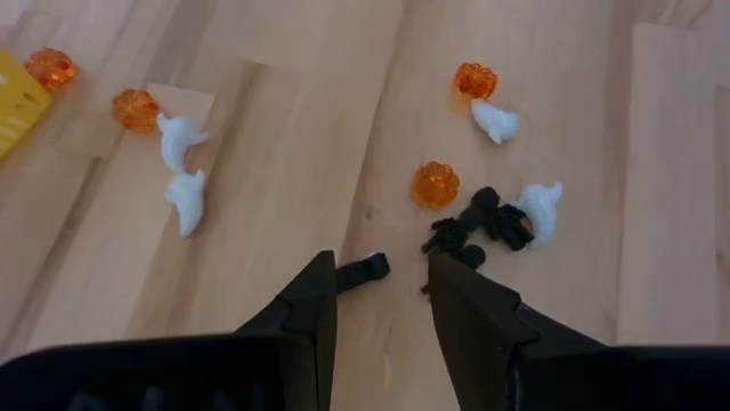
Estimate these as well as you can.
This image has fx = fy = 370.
i need the depth for the small black trinket at (364,271)
A rough figure will do.
=> 0.17 m.
Which one is farther, camera-wise: the spot at (391,301) or the spot at (656,106)?
=> The spot at (656,106).
the depth at the spot at (102,168)? A rough figure will do.
=> 0.20 m.
Compute the depth of the spot at (45,135) in camera coordinates. A rough figure will do.
=> 0.20 m.
